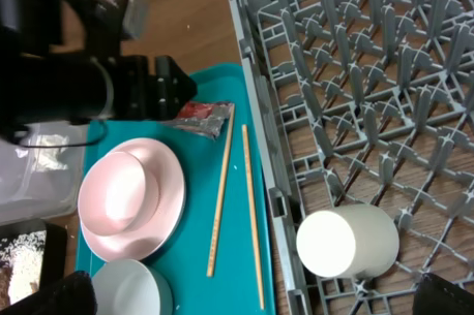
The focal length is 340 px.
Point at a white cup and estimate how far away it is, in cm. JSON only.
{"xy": [349, 232], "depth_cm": 27.3}
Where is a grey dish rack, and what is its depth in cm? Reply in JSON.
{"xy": [376, 46], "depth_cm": 42.0}
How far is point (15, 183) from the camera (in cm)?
61.8
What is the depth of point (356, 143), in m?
0.39
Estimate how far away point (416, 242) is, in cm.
35.0
